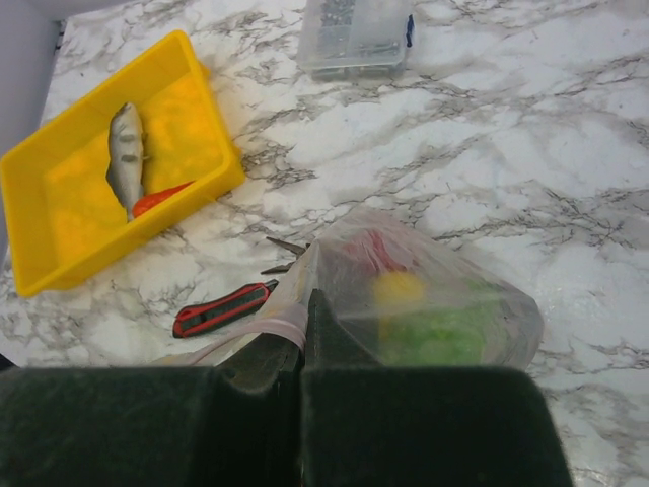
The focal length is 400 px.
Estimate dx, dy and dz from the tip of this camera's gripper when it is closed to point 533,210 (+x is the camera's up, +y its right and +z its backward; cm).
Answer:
(5.6, 22.1, -26.2)

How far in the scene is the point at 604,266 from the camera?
380mm

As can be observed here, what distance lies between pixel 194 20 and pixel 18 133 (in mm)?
397

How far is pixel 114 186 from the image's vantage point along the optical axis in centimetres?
58.1

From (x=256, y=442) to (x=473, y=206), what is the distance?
1.375 ft

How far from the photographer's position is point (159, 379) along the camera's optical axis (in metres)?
0.033

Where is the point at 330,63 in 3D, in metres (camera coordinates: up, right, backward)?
(0.227, 0.004, -0.494)

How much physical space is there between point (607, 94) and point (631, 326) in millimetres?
237

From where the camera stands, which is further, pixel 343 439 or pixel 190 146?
pixel 190 146

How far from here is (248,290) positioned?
1.584 feet

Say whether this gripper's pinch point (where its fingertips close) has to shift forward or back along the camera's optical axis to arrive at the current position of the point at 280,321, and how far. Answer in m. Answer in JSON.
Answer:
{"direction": "back", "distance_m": 0.039}

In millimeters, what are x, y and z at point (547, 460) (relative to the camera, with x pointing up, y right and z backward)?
(-16, 16, -29)

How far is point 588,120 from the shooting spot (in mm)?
411

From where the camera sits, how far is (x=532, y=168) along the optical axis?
42.0cm

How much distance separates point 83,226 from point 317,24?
45.9 cm

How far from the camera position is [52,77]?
2.370 feet

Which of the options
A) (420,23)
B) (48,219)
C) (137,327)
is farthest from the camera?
(48,219)

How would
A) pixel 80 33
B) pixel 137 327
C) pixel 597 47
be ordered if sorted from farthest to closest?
pixel 80 33
pixel 137 327
pixel 597 47

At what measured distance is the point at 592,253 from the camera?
38.6 cm

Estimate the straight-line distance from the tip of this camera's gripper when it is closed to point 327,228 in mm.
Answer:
335

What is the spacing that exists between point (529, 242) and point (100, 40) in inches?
30.17

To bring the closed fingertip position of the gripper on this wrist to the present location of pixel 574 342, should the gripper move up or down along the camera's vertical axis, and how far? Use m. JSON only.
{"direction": "down", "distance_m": 0.073}

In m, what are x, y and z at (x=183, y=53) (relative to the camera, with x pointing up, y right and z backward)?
(0.278, -0.208, -0.571)

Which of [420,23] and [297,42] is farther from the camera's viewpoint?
[297,42]

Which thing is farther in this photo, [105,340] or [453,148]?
[105,340]

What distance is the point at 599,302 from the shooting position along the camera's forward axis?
37.5 cm

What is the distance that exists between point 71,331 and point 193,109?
375 millimetres
